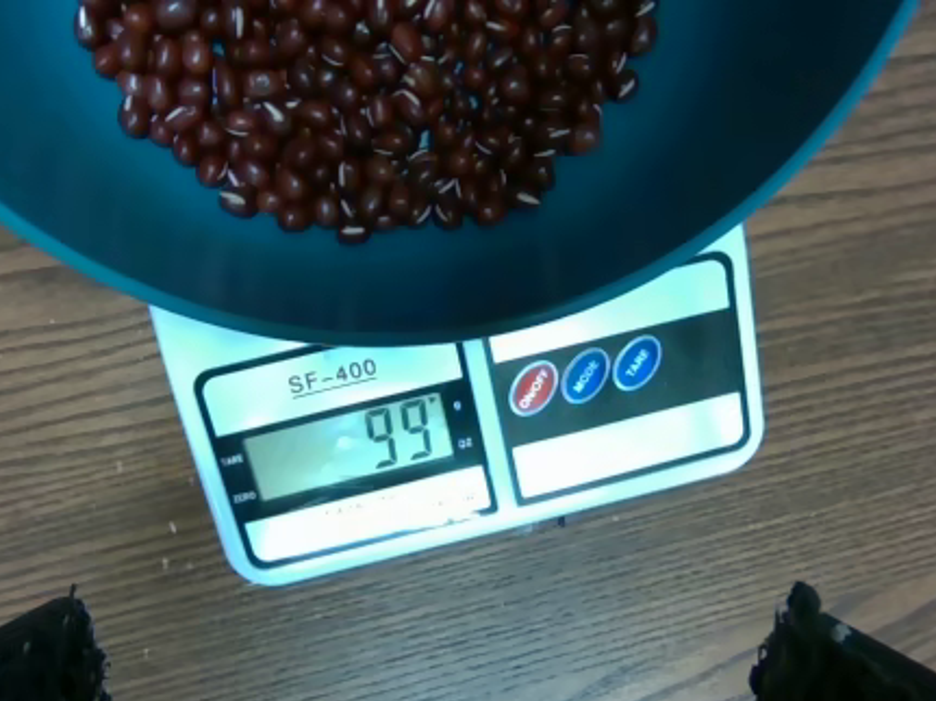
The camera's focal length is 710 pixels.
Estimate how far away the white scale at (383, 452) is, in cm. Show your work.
Real size ≈ 15.2 cm
Opposite edges: (193, 450), (756, 372)
Size in pixels = √((756 - 193)² + (450 - 372)²) = 568 px
Depth = focal length · real size / size in pixels = 710 · 15.2 / 568 = 19.0 cm
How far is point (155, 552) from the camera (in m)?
0.20
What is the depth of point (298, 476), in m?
0.19
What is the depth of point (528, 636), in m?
0.21
